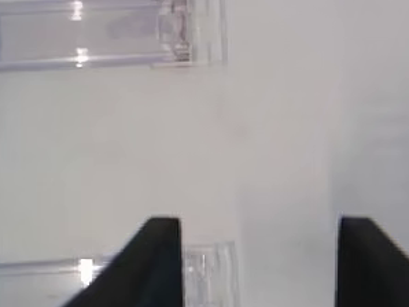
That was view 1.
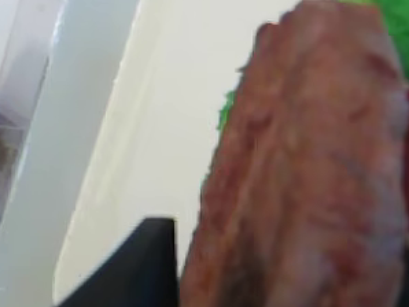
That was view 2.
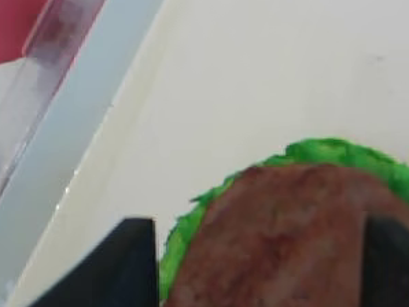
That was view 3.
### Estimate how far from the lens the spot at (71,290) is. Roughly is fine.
4 in

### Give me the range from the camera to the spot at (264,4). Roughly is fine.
11 in

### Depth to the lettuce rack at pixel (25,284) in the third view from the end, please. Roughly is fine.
13 in

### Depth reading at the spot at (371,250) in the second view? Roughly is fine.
3 in

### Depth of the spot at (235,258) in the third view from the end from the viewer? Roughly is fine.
13 in

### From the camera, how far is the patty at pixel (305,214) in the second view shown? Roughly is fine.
3 in

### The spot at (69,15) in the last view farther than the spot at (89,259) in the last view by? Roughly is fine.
8 in

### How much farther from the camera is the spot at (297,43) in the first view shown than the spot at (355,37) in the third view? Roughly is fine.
3 in

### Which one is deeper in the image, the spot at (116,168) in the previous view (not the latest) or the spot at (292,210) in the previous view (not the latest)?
the spot at (116,168) in the previous view (not the latest)

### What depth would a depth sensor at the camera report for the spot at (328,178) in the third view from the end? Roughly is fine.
13 in

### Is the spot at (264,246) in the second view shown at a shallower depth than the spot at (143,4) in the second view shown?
yes

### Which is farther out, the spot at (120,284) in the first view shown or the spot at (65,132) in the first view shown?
the spot at (65,132) in the first view shown

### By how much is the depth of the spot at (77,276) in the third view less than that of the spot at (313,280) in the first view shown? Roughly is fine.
9 in

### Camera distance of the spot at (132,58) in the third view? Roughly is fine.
12 in

